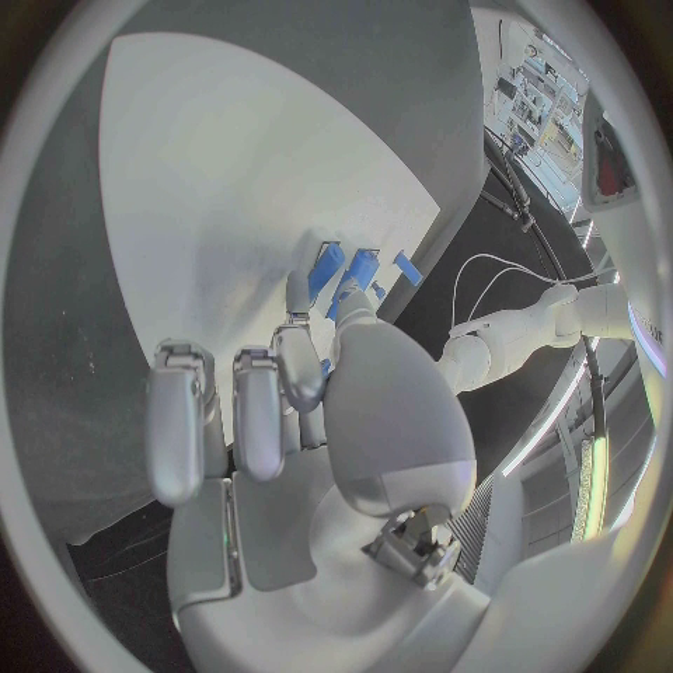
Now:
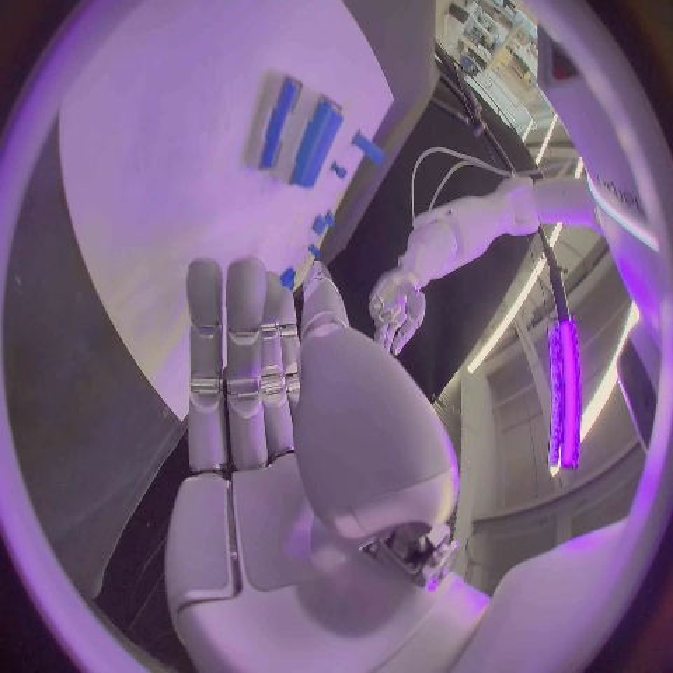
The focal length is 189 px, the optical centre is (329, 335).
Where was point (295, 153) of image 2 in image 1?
[331, 296]
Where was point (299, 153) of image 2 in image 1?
[335, 296]
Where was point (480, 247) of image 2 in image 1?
[516, 362]
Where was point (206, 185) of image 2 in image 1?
[252, 323]
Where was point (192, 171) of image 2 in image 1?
[240, 316]
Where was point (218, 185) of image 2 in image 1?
[261, 321]
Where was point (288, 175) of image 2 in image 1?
[325, 312]
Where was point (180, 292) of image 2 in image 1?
[223, 385]
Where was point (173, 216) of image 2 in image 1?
[223, 343]
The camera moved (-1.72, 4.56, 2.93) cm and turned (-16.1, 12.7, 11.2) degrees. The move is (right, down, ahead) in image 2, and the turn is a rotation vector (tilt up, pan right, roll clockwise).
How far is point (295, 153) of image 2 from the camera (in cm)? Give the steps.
In image 1: (331, 296)
Lens distortion: too large to triangulate
Depth ~ 12.2 cm
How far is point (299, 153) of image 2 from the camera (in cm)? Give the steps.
In image 1: (335, 296)
Lens distortion: too large to triangulate
Depth ~ 12.4 cm
